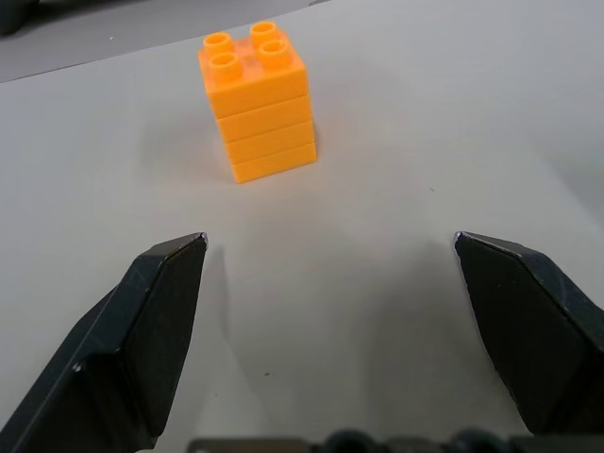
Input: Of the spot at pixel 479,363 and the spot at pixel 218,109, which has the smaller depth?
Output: The spot at pixel 479,363
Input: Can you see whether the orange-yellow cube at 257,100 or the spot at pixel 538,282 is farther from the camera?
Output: The orange-yellow cube at 257,100
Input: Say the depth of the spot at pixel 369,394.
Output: 8.6 cm
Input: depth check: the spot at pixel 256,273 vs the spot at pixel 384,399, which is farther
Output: The spot at pixel 256,273
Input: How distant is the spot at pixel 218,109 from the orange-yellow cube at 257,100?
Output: 1.2 cm
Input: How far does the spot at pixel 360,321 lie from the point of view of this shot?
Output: 9.6 cm
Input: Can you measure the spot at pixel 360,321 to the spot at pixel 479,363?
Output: 2.9 cm
